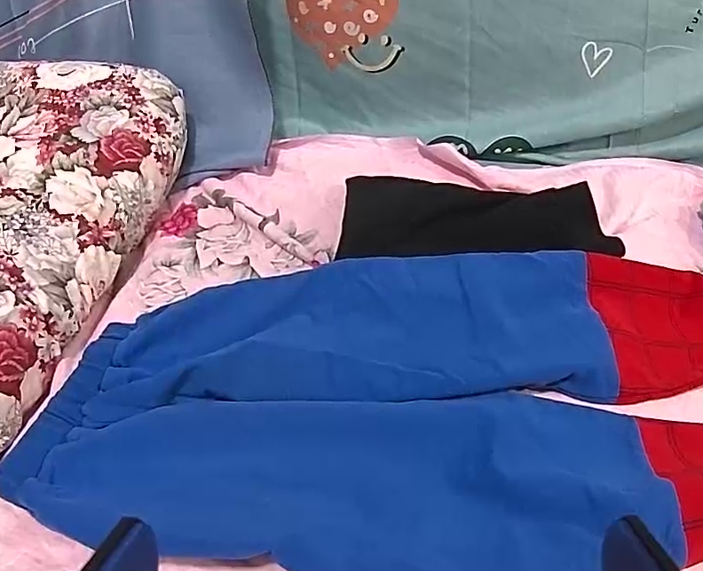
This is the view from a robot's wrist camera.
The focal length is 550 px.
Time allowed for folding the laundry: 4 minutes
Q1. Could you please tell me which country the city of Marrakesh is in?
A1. Morocco

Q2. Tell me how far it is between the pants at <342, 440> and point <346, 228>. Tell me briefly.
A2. ~233 mm

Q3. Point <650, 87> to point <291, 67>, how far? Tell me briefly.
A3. Just about 478 mm.

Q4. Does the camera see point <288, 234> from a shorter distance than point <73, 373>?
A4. no

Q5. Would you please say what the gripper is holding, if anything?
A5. It isn't holding anything.

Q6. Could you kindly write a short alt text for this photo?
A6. Blue pants with red lower legs lie on a pink floral sheet beside a folded black cloth.

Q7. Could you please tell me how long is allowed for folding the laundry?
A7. The time allowed is 4 minutes.

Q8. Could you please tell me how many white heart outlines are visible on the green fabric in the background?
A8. There is one white heart outline.

